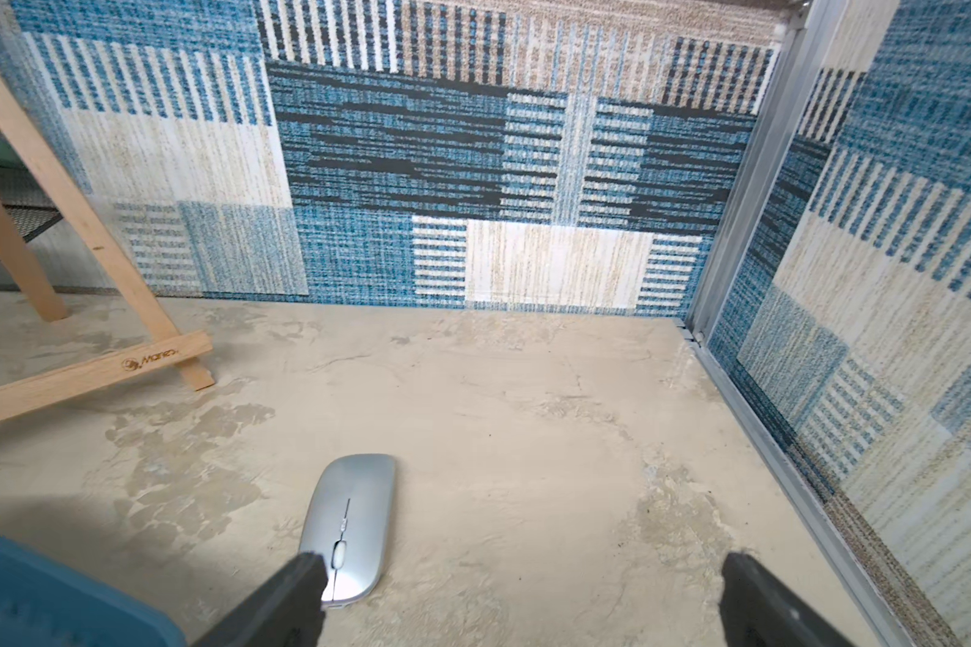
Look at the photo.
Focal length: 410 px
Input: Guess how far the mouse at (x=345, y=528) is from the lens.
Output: 28.8 cm
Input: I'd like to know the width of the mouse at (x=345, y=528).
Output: 5.9 cm
